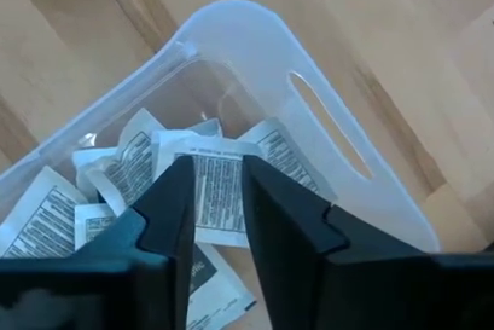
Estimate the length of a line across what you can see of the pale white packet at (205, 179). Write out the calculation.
Physical size ~ 5.0 cm
Edge pixels: (196, 239), (213, 137)
Size in pixels = sqrt((213 - 196)**2 + (239 - 137)**2) = 103 px
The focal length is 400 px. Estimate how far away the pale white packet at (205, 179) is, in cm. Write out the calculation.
Depth = focal length * physical size / size in pixels = 400 * 5.0 / 103 = 19.4 cm
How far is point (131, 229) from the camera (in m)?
0.066
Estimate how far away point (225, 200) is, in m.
0.194
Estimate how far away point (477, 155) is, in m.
0.231
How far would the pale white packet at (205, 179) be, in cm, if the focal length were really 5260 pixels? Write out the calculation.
Depth = focal length * physical size / size in pixels = 5260 * 5.0 / 103 = 255.3 cm
